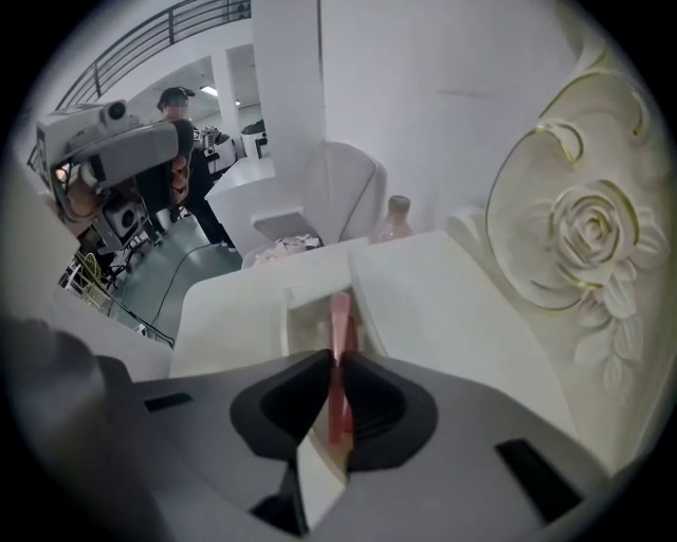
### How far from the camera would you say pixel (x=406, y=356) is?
About 9.1 centimetres from the camera.

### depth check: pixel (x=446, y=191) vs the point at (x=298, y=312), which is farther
That would be pixel (x=446, y=191).

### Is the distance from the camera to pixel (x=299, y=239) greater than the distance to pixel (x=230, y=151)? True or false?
false

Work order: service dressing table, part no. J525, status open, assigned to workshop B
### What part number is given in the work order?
J525

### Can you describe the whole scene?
A gripper with black fingertips holds a pink object over a white tabletop with an ornate, rose-carved piece beside it. Behind it are a pale chair, white walls and a person in dark clothes and a cap. Other robotic equipment is visible on the left, with a railing above.

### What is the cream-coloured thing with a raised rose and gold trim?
It is an ornate carved panel or frame, decorated with a rose and leaves.

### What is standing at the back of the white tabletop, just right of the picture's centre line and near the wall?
A pinkish bottle

